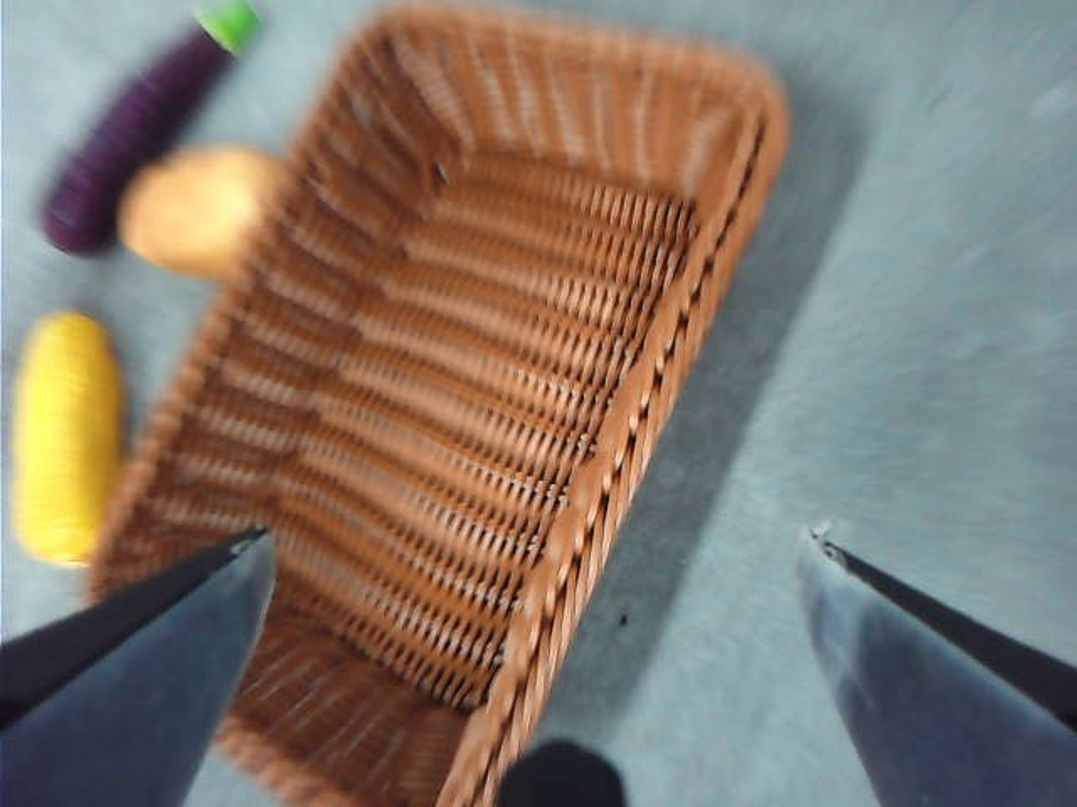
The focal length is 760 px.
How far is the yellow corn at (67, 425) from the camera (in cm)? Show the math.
Actual size ≈ 13.0 cm
Edges: (67, 311), (67, 564)
Size in the image = 564 - 311 = 253 px
Distance from the camera = focal length × actual size / size in the image = 760 × 13.0 / 253 = 39.1 cm
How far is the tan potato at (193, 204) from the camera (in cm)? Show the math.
Actual size ≈ 6.4 cm
Edges: (163, 265), (223, 147)
Size in the image = √((223 - 163)² + (265 - 147)²) = 132 px
Distance from the camera = focal length × actual size / size in the image = 760 × 6.4 / 132 = 36.8 cm
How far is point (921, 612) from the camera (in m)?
0.100
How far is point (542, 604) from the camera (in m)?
0.234
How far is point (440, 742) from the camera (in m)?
0.273
